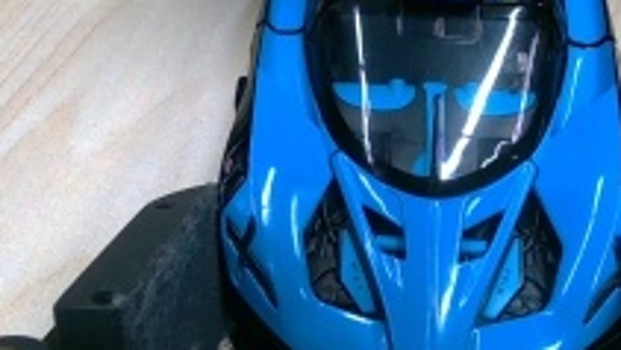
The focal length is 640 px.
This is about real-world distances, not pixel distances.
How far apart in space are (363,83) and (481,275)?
32mm

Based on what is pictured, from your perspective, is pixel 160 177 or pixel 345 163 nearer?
pixel 345 163

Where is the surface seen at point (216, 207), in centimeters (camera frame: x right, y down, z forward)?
(-1.3, 0.5, 9.1)

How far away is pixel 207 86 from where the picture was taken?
14.1 cm

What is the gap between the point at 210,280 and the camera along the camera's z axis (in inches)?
3.45

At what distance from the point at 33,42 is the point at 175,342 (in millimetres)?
100

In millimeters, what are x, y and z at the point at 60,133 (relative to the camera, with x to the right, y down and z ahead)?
(-51, -8, 138)

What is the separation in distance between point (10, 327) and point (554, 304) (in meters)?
0.093

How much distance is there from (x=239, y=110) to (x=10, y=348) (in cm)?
4.6

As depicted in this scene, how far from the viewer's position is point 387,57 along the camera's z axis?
0.093 m

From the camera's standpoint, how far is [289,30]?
0.323 ft

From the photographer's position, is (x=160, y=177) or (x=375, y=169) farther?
(x=160, y=177)

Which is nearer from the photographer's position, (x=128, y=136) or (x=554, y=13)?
(x=554, y=13)

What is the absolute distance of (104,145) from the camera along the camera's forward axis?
13.5cm

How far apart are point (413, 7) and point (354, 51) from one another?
1.1cm

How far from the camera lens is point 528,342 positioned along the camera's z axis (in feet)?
0.297

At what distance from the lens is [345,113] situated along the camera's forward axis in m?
0.091

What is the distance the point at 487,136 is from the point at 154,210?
4.6cm

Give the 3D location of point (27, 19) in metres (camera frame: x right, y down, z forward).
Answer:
(-0.064, -0.036, 0.154)

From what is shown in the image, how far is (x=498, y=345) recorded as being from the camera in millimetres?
91

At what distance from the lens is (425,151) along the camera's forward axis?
8.8 centimetres
